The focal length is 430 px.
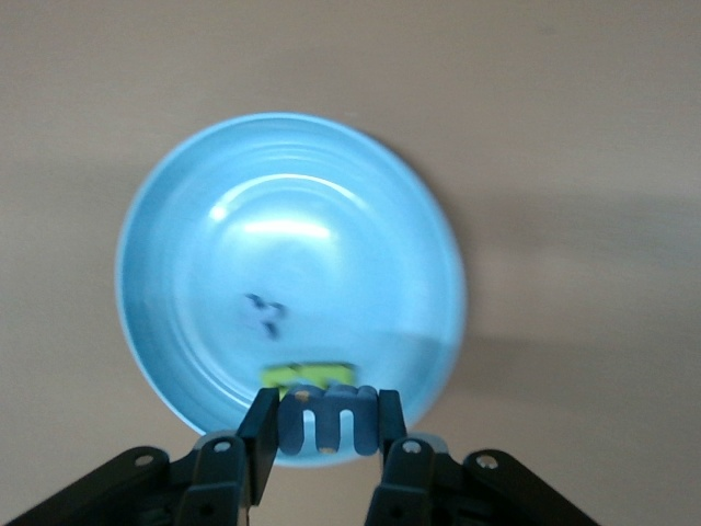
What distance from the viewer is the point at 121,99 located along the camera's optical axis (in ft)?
0.856

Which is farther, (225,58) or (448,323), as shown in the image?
(225,58)

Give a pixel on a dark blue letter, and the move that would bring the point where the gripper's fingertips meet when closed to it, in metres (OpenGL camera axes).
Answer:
(330, 403), offset (0.002, 0.015, 0.017)

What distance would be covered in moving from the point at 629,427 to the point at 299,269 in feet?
0.687

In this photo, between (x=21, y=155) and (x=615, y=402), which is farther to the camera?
(x=21, y=155)

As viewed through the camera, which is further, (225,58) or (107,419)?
(107,419)

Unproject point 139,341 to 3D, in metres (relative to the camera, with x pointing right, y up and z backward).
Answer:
(-0.130, -0.045, -0.256)

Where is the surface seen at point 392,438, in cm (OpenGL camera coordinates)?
(1.1, -5.1, -12.5)

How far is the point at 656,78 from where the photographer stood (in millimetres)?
212

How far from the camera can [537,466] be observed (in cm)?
25.1

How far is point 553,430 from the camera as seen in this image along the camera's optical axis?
0.808 feet

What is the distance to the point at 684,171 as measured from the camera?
0.216 m

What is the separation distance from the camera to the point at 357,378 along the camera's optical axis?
0.834 ft

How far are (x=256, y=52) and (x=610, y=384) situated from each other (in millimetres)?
276

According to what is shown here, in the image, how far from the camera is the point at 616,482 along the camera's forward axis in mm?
245

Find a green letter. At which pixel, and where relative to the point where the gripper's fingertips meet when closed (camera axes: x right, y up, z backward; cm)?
(311,376), offset (-1.5, -0.3, -9.0)

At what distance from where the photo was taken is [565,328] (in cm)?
23.7

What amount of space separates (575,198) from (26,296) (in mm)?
357

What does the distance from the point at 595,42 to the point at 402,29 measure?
9.9 centimetres
